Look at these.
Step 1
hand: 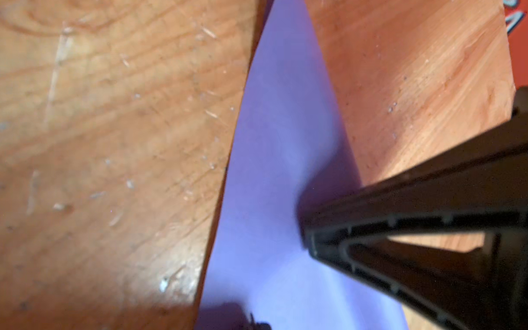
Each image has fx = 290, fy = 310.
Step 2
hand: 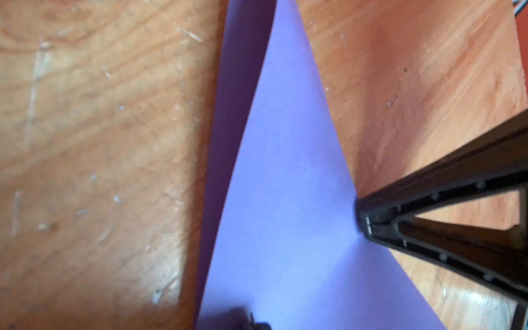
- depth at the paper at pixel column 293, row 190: 0.109 m
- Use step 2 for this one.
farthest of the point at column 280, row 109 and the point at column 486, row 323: The point at column 486, row 323
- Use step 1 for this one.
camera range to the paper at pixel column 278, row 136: 0.107 m
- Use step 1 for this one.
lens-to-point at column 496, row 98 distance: 0.306 m
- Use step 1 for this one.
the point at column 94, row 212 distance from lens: 0.067 m
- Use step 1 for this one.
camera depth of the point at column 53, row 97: 0.063 m
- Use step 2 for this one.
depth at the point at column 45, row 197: 0.062 m
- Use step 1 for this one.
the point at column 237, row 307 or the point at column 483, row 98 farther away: The point at column 483, row 98
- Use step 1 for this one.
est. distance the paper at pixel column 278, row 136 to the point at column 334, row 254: 0.046 m
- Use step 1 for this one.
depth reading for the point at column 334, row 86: 0.130 m
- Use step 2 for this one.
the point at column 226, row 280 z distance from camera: 0.089 m
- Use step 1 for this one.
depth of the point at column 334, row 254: 0.110 m
